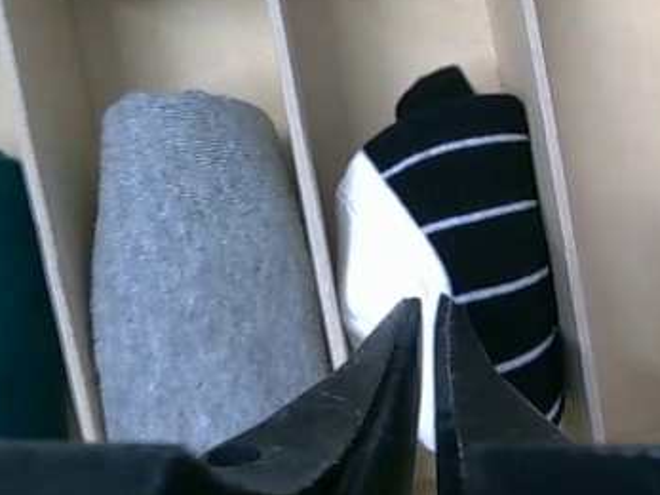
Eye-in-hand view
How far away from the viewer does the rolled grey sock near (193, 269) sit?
About 16.9 cm.

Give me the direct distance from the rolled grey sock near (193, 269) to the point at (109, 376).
About 3.0 cm.

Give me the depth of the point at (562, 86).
About 21.0 cm.

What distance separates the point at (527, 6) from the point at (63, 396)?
About 14.4 cm.

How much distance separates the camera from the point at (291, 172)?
About 20.0 cm.

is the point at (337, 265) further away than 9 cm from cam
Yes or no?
Yes.

